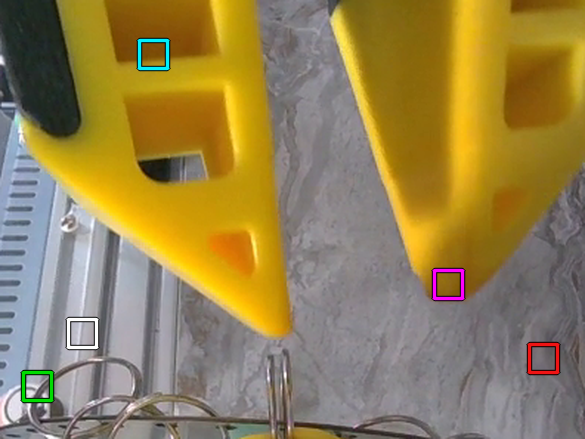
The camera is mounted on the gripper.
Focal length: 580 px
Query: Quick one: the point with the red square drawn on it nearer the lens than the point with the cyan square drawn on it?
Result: Nope
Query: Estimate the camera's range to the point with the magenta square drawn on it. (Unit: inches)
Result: 3.2 inches
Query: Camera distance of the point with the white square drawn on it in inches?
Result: 14.0 inches
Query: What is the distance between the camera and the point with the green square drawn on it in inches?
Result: 12.3 inches
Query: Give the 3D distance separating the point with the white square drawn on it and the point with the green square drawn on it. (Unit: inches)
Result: 1.9 inches
